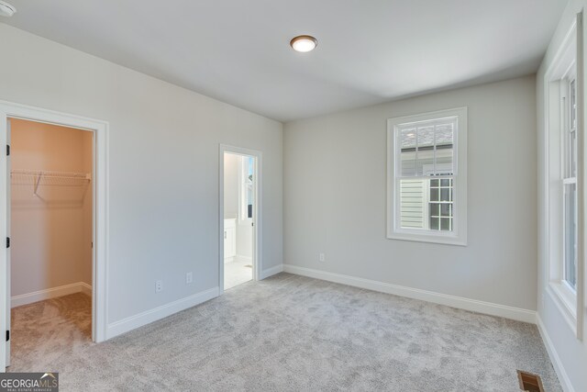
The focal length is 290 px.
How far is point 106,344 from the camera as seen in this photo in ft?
8.66

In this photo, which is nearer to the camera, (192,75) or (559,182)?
(559,182)

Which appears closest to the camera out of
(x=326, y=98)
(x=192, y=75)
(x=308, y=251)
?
(x=192, y=75)

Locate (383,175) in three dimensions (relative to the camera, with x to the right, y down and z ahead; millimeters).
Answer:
(1286, -287, 4078)

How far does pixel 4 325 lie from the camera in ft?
7.27

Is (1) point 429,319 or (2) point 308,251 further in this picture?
(2) point 308,251

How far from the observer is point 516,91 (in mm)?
3154

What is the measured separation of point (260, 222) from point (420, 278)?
248 cm

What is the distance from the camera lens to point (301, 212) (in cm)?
496

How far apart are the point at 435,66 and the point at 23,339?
4788 millimetres

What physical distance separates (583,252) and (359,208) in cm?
272

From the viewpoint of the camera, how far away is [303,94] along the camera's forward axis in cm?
371

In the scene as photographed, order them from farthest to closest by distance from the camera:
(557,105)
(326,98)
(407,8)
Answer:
(326,98), (557,105), (407,8)

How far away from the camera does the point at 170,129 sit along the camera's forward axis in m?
3.32

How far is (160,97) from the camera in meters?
3.23

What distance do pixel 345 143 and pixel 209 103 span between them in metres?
2.06

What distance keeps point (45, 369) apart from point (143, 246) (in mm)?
1209

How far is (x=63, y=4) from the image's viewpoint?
6.40 ft

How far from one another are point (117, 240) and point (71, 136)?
2.23 m

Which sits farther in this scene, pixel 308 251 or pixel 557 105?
pixel 308 251

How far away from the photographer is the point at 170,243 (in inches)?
131

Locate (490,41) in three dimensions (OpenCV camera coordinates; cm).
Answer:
(166, -130, 241)

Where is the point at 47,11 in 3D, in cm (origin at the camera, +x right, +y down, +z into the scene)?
(-174, -130, 203)
